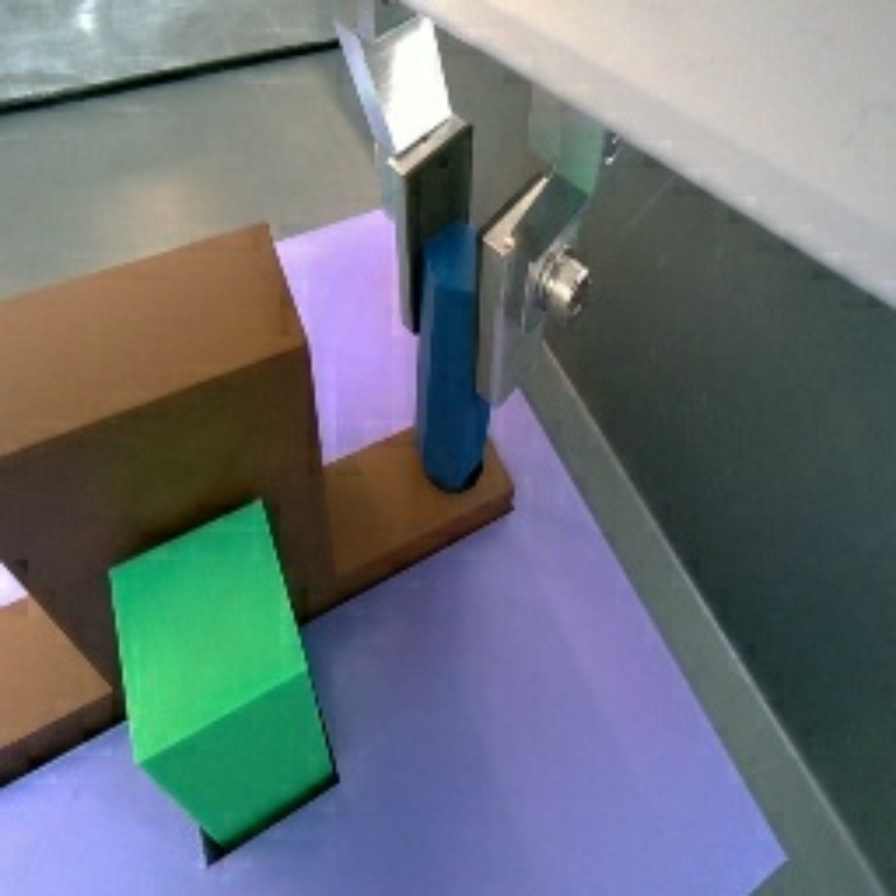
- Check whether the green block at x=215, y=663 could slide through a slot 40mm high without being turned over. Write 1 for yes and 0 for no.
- 0
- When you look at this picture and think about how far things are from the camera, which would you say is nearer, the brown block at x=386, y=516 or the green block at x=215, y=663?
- I'd say the green block.
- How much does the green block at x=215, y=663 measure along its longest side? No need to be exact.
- 63mm.
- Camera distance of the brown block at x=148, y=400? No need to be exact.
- Close to 93mm.
